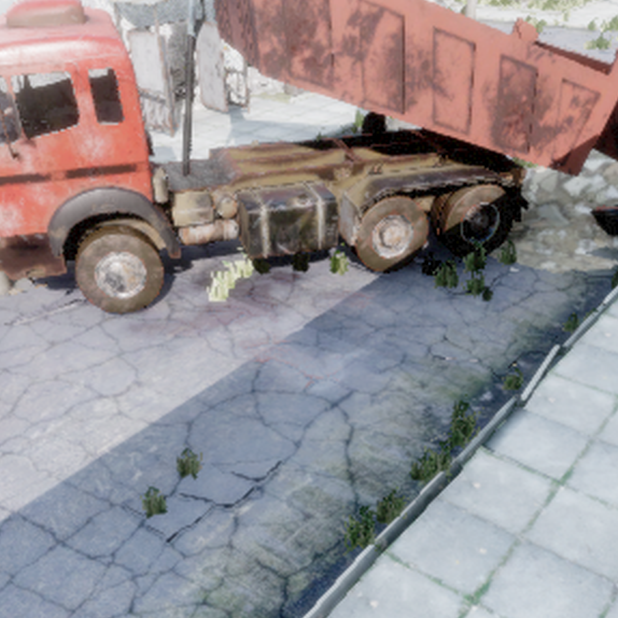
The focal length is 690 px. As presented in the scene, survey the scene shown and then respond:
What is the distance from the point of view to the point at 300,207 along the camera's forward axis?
1067cm

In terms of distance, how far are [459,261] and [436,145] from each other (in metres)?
1.95

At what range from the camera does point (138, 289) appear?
10.7 metres

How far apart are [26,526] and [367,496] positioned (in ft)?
11.8

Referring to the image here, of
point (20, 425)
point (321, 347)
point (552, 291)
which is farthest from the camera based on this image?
point (552, 291)

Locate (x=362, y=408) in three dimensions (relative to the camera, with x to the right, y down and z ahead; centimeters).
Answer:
(68, 129, 863)

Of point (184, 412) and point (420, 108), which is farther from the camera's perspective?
point (420, 108)

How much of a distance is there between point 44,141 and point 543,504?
7.56m

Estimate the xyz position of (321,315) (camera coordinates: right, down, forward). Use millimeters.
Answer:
(202, 175, 10746)

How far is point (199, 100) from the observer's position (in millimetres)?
22264

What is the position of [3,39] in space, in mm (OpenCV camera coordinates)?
(-3691, -3131, 9150)

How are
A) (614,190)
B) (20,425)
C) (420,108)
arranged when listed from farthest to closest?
(614,190) → (420,108) → (20,425)

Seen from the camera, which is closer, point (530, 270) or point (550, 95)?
point (550, 95)

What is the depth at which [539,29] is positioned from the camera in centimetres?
3170

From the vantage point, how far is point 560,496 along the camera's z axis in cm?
714

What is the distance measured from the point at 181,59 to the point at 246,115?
185 inches

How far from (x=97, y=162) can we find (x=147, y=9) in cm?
1136

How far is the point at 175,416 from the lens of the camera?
8.56 meters

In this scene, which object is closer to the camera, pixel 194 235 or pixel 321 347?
pixel 321 347

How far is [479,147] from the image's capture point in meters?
12.1

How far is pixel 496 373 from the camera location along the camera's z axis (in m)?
9.15

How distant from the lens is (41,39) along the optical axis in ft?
29.7

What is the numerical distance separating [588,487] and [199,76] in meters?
17.6
